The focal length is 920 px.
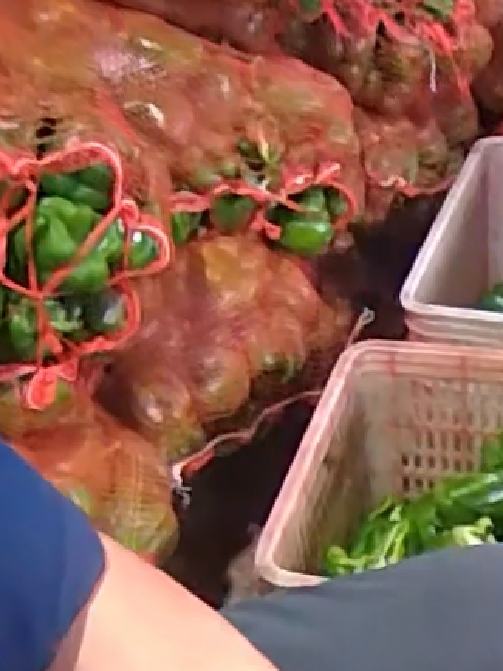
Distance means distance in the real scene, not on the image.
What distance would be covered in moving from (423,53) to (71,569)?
99.0cm

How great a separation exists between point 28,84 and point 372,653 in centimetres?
56.2

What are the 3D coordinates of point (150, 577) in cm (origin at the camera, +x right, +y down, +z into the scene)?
(-4.7, 11.5, 44.1)

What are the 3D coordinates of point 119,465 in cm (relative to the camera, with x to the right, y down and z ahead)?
(-12.2, 12.4, 88.7)

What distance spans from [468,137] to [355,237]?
0.282 meters

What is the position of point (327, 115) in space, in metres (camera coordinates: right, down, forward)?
(0.089, -0.249, 1.069)

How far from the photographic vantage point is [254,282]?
40.95 inches

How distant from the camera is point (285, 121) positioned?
3.355 feet

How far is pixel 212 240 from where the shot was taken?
1058 millimetres

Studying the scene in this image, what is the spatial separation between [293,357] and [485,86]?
717mm

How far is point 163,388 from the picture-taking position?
0.922 meters

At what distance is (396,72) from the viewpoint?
1.240 m

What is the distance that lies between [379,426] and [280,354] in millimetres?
143

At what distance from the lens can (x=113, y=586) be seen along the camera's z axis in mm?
427

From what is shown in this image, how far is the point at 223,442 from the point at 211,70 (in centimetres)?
39.5

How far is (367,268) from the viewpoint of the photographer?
131.9 centimetres

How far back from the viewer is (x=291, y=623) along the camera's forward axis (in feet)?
1.674

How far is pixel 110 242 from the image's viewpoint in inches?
30.93
